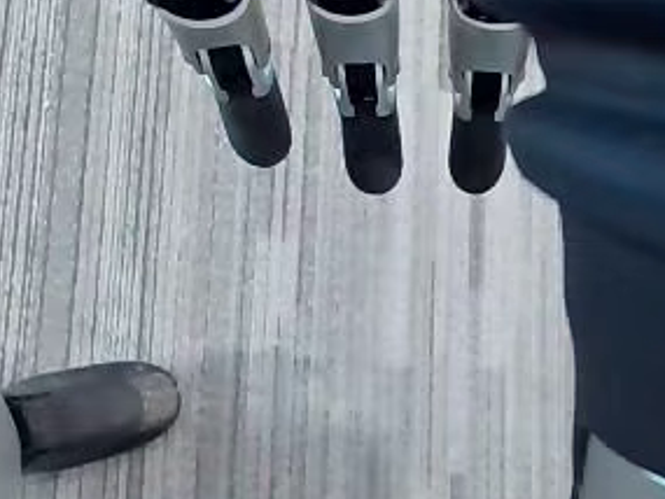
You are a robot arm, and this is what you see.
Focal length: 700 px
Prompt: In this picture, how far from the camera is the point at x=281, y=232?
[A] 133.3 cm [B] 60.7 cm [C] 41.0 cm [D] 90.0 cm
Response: [B] 60.7 cm

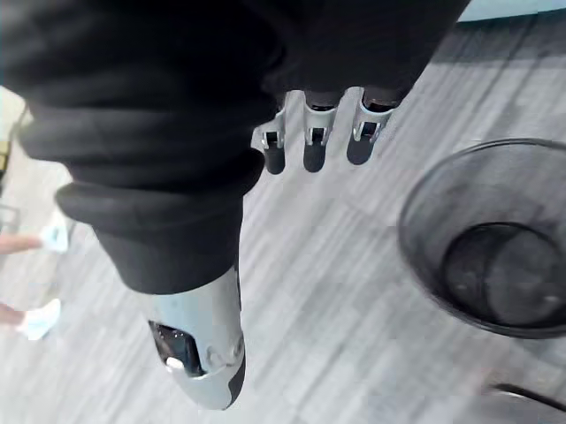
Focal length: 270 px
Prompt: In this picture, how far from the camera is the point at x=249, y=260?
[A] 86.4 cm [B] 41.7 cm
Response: [A] 86.4 cm

